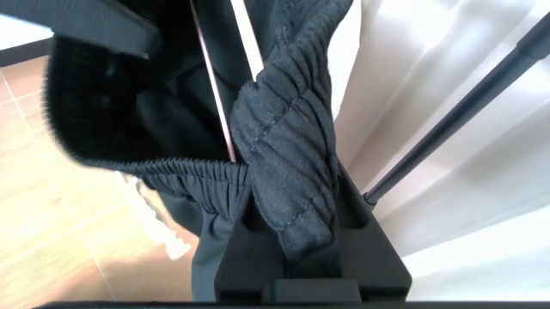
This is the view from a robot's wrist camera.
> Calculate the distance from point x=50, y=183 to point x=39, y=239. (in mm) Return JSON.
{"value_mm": 262}
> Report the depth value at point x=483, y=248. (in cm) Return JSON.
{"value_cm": 65.8}
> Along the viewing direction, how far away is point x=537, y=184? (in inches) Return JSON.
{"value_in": 19.1}
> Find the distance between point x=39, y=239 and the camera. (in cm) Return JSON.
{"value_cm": 111.9}
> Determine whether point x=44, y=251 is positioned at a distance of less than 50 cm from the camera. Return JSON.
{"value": false}
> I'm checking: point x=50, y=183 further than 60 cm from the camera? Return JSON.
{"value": true}
